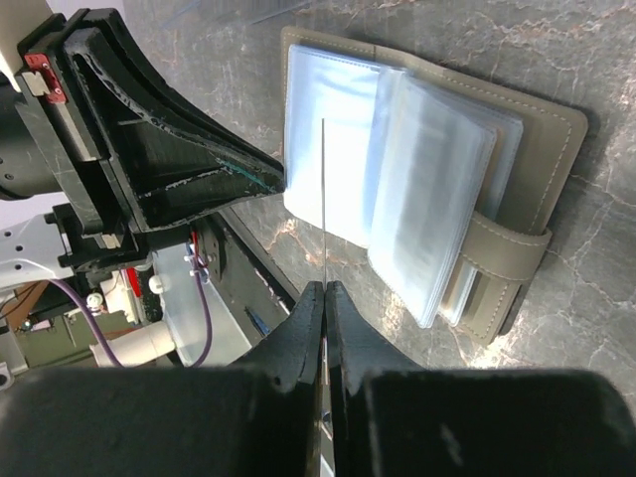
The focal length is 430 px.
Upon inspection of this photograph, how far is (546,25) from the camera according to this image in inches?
5.32

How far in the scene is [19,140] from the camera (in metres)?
0.20

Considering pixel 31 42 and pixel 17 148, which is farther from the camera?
pixel 17 148

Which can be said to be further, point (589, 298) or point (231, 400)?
point (589, 298)

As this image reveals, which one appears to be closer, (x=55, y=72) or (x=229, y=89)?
(x=55, y=72)

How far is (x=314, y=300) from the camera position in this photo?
0.399ft

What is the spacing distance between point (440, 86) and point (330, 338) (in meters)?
0.12

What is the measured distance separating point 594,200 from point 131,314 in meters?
1.55

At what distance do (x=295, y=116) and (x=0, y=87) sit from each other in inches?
5.45

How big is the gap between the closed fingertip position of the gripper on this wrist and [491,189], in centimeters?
7.0

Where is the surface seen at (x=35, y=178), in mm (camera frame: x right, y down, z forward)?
(-136, -29, 209)

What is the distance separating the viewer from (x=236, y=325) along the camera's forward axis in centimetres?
52.0

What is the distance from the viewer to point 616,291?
0.14 m

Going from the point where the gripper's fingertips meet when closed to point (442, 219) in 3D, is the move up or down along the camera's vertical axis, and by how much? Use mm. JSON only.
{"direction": "up", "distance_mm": 25}

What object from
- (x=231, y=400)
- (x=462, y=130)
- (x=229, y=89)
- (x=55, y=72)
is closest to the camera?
(x=231, y=400)

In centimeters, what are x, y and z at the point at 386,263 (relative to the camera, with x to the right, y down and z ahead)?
(3.4, 1.2, 21.0)

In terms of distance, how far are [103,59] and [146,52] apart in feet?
1.35

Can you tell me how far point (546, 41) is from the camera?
0.14m

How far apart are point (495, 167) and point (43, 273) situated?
0.45 meters

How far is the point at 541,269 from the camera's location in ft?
0.53

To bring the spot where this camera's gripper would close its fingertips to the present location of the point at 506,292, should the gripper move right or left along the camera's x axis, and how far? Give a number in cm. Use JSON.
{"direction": "right", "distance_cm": 7.0}

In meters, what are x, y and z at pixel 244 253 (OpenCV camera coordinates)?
(-0.073, 0.016, 0.436)

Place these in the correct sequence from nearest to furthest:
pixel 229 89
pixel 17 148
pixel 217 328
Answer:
pixel 17 148 < pixel 229 89 < pixel 217 328

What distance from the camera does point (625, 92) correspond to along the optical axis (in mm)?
122

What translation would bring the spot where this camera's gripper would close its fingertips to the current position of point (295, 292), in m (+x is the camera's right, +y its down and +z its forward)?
(-0.022, 0.028, 0.216)

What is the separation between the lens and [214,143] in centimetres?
22.6

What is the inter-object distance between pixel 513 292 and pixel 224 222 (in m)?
0.36
